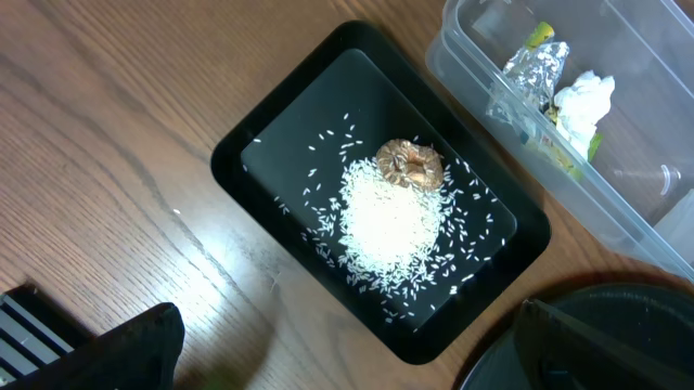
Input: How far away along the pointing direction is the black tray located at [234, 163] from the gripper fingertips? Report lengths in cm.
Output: About 24 centimetres.
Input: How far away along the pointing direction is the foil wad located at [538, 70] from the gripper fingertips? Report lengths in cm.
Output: About 27 centimetres.
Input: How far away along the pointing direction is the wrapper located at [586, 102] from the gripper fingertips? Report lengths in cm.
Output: About 26 centimetres.
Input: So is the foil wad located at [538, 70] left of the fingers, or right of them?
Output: Hmm, right.
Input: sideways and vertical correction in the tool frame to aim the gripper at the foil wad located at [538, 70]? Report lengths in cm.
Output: You'd move 17 centimetres to the right and 3 centimetres up.
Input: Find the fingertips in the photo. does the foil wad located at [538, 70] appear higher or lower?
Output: The foil wad located at [538, 70] is higher in the photo.
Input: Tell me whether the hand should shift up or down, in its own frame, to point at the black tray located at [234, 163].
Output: Shift down.
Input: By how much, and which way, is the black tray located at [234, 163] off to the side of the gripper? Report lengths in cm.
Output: 11 centimetres to the left or so.
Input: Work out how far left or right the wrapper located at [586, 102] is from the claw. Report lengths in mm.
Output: About 217 millimetres to the right, I think.
